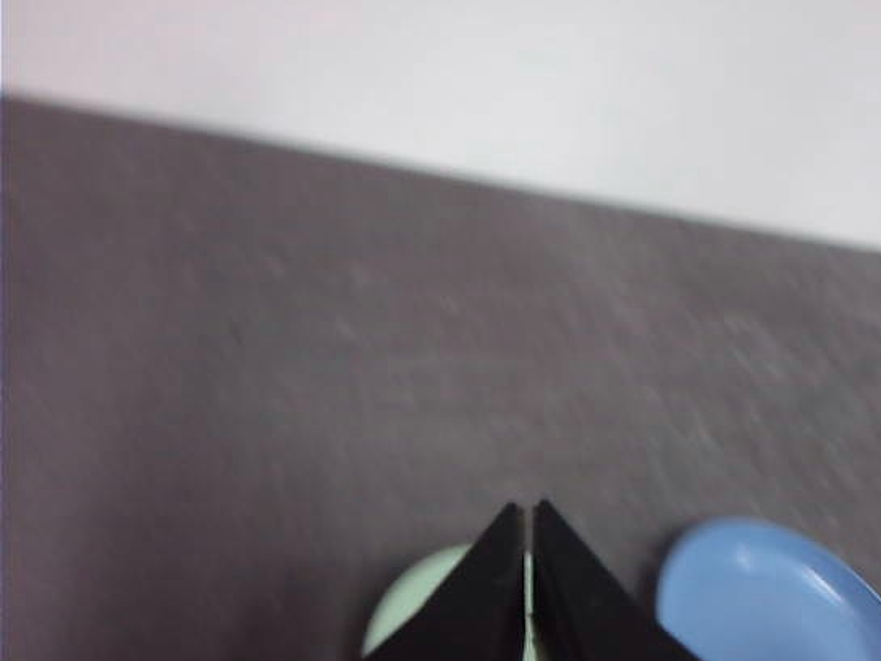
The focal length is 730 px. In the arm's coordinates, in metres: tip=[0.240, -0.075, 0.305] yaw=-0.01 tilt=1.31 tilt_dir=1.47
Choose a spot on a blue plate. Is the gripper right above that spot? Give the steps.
Blue plate: at (800, 629)
Where the gripper would land: below the image
Offset right in the image ≈ 0.282 m
Offset up in the image ≈ 0.206 m
Image right, in the arm's axes = (cos(yaw), sin(yaw)) = (cos(-0.01), sin(-0.01)) = (1.000, -0.010)
Image up, in the arm's axes = (-sin(yaw), cos(yaw)) = (0.010, 1.000)
Move = offset right * image right + offset up * image up = 0.282 * (1.000, -0.010) + 0.206 * (0.010, 1.000) = (0.284, 0.203) m
Goal = tip + move = (0.240, -0.075) + (0.284, 0.203) = (0.524, 0.128) m
Length of the move = sqrt(0.284^2 + 0.203^2) = 0.349 m
Lined up (within 0.02 m)? 0.349 >= 0.02, so no
